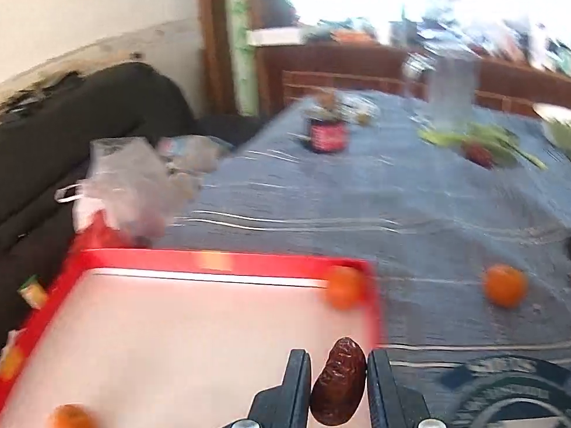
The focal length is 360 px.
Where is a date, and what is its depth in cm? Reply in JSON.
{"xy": [336, 395], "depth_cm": 11.2}
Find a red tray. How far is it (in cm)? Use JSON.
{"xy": [132, 329], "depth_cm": 24.1}
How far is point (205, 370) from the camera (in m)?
0.221
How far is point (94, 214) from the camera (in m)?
0.622
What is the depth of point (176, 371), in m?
0.218
